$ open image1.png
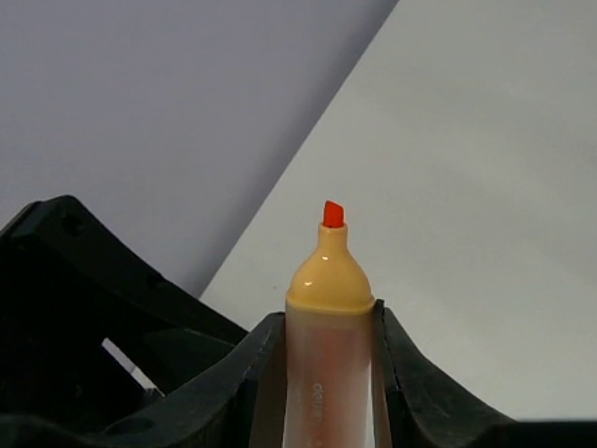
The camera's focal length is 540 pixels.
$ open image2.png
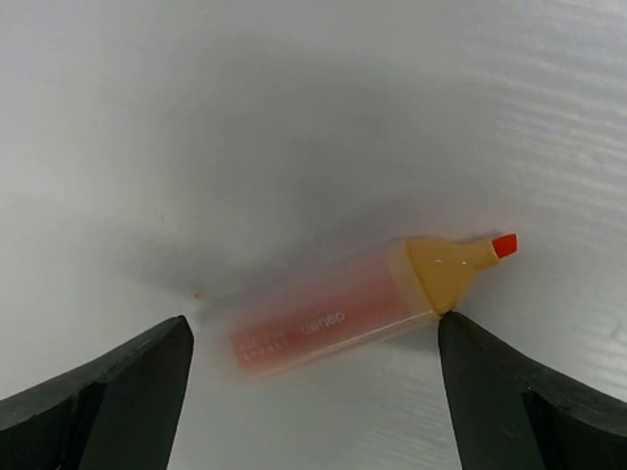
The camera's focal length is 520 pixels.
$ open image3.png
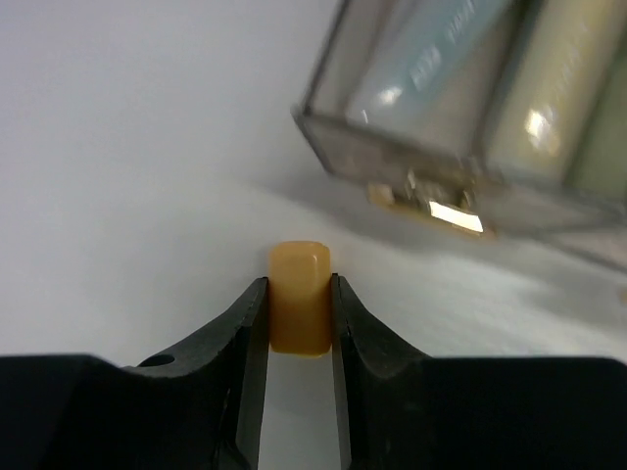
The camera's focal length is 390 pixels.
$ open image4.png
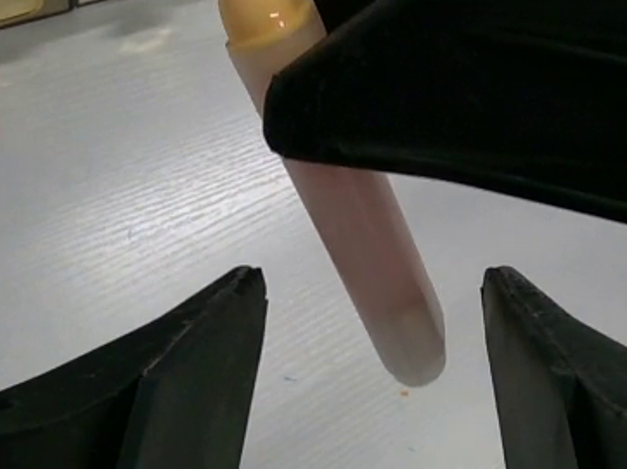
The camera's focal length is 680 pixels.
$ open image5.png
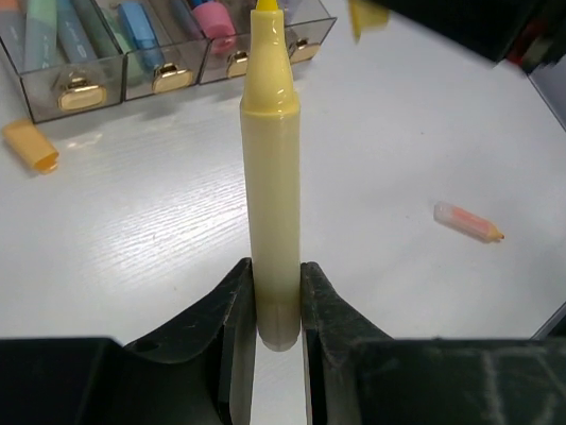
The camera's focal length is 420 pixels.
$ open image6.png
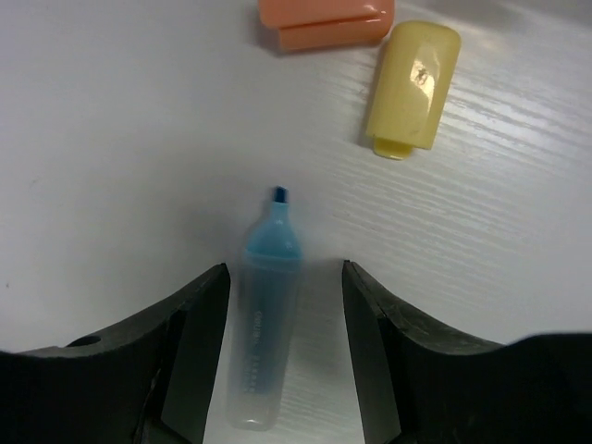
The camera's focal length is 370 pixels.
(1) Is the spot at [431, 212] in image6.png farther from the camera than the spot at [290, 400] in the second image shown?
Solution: No.
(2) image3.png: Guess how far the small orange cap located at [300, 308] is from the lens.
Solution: Around 138 millimeters.
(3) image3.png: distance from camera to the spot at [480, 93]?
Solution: Around 139 millimeters.
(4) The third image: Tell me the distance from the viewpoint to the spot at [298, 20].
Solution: Around 158 millimeters.
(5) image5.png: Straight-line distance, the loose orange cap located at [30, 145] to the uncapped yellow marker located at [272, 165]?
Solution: Around 308 millimeters.
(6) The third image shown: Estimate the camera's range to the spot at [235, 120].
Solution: Around 159 millimeters.
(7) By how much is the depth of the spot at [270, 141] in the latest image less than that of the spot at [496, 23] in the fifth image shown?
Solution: 24 millimeters.
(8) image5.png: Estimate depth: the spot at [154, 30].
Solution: Around 433 millimeters.
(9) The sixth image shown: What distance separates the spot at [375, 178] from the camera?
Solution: Around 144 millimeters.
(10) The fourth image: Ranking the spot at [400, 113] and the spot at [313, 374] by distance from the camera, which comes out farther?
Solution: The spot at [313, 374].
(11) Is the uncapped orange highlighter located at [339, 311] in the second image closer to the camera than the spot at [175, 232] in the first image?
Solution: Yes.
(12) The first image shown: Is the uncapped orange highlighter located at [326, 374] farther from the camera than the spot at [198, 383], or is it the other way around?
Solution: The uncapped orange highlighter located at [326, 374].
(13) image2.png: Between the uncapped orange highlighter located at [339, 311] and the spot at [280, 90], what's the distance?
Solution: Around 64 millimeters.
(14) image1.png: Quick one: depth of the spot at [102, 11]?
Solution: Around 491 millimeters.
